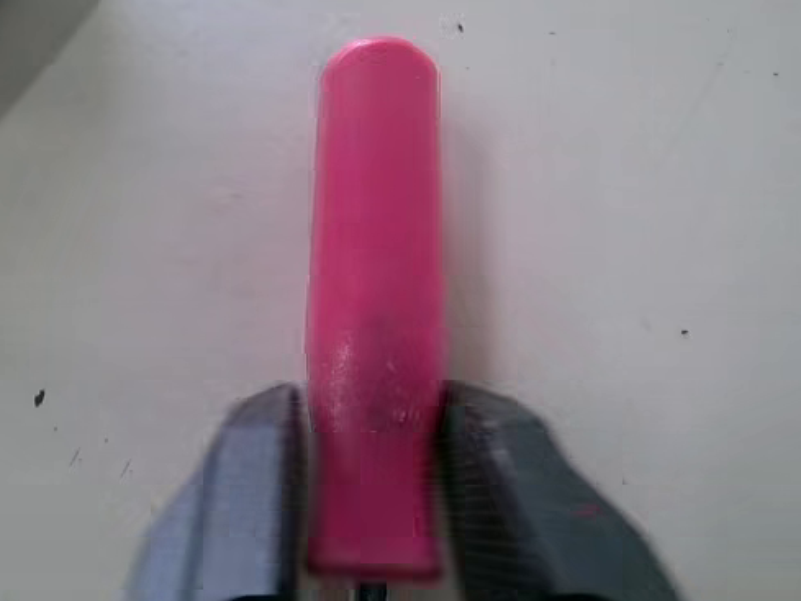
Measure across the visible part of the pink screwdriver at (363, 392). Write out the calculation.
Physical size: about 1.9 cm
Endpoints: (308, 392), (441, 392)
Size in pixels = 441 - 308 = 133 px
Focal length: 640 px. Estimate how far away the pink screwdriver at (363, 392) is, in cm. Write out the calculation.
Distance from the camera = focal length * physical size / size in pixels = 640 * 1.9 / 133 = 9.1 cm
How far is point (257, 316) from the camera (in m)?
0.111
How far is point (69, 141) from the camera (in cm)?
12.1
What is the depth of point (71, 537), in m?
0.099
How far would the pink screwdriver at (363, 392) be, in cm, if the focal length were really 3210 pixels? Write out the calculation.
Distance from the camera = focal length * physical size / size in pixels = 3210 * 1.9 / 133 = 45.9 cm
